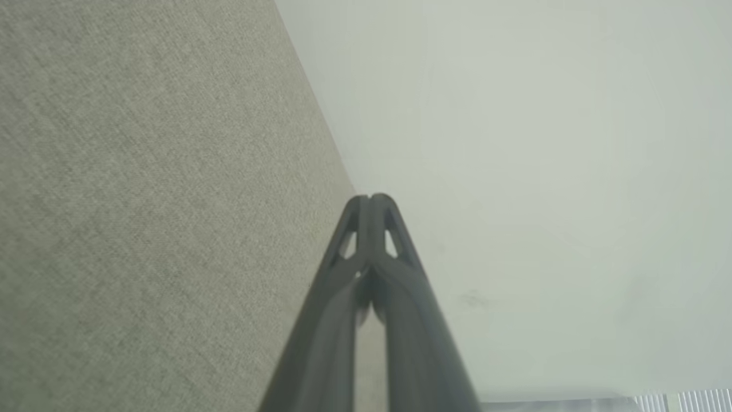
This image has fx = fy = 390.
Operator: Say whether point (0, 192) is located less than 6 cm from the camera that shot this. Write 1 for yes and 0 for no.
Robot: 0
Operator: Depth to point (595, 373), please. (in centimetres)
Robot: 106.8
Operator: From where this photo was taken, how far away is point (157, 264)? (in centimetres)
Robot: 18.7
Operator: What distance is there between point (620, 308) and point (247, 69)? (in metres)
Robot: 0.979
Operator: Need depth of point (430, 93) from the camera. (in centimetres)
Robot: 60.9
